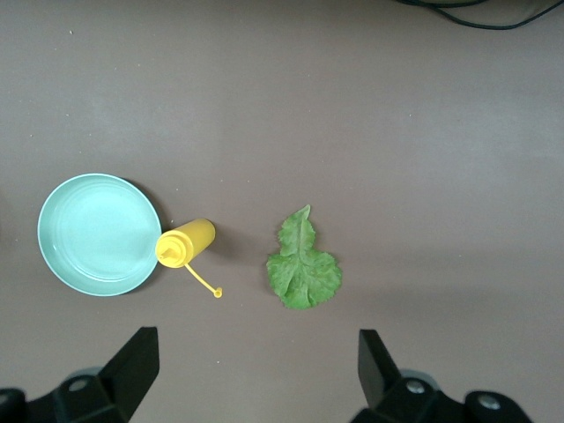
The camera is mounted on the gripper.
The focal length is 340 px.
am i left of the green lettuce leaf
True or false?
true

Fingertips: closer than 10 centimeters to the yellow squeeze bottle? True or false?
false

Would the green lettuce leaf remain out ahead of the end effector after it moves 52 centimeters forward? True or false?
false

